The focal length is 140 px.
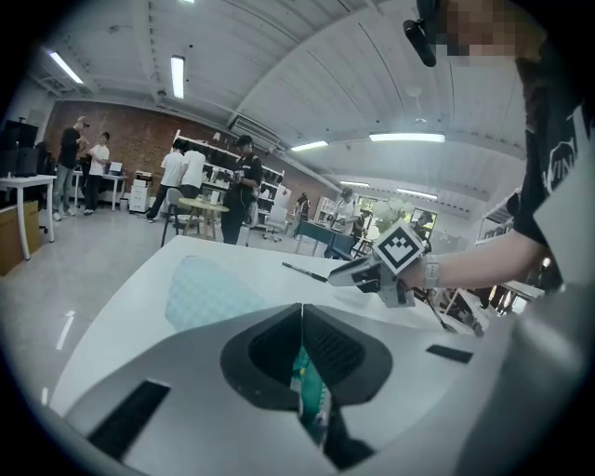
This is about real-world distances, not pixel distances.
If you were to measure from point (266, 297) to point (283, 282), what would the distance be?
8.0 cm

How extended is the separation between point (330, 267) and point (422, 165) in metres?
3.834

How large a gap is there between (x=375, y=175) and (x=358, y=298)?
5057 mm

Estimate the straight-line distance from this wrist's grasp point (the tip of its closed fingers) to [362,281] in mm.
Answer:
193

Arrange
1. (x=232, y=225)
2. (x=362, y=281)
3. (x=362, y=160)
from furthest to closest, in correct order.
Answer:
(x=362, y=160)
(x=232, y=225)
(x=362, y=281)

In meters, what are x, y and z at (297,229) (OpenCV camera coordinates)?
(-0.075, -0.154, 2.702)

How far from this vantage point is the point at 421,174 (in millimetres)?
2877

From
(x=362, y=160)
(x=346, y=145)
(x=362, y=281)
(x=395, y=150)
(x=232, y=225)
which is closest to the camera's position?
(x=362, y=281)

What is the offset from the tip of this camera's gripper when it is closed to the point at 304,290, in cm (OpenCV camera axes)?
(0.0, 7.2, 20.7)

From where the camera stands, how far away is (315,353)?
8.7 cm

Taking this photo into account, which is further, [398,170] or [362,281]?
[398,170]

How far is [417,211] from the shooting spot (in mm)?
4452

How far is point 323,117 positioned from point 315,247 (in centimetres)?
277.0

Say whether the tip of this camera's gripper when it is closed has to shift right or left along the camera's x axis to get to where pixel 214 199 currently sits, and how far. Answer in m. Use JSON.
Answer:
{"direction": "left", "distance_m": 1.035}

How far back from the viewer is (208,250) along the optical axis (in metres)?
0.348

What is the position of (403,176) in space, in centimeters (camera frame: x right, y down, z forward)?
(305.0, -181.2, 343.7)

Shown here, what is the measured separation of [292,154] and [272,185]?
1.416 m

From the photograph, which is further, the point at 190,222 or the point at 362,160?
the point at 362,160

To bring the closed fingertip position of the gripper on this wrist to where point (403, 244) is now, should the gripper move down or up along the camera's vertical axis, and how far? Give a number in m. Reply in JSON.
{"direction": "up", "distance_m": 0.041}

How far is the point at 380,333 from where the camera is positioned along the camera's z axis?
223 mm

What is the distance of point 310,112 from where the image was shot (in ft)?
7.253

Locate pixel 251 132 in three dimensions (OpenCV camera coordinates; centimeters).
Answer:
(-128.2, -271.9, 304.5)

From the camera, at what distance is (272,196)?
13.869 ft

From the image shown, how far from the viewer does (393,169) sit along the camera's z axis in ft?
11.039

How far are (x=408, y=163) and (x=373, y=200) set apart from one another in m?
2.166

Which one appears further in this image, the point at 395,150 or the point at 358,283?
the point at 395,150

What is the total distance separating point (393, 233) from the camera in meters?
0.208
